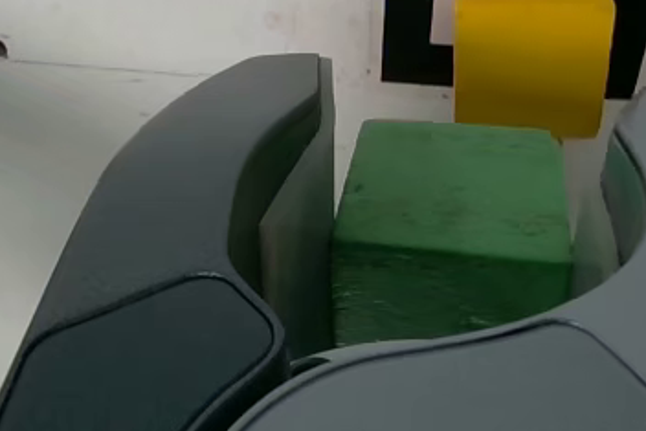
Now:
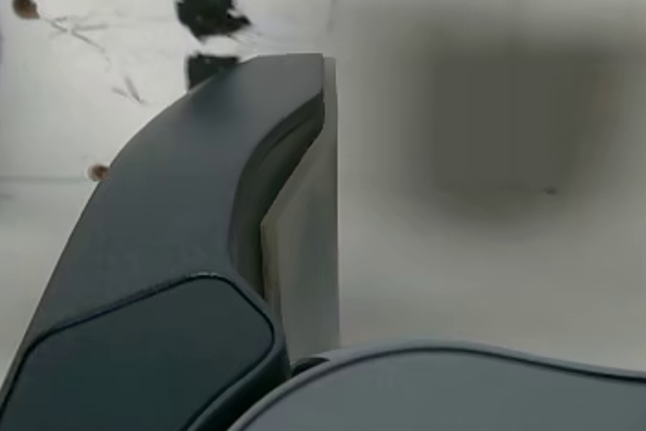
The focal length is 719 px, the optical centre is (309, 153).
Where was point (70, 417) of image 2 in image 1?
on the gripper
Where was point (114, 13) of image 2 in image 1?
out of view
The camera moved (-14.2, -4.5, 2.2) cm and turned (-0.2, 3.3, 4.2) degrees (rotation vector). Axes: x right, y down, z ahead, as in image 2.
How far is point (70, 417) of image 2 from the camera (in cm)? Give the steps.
In image 1: it moves with the camera, so can't triangulate
Depth ≈ 6.3 cm
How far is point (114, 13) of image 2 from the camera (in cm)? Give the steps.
In image 1: out of view, so can't triangulate
Depth ≈ 25.1 cm
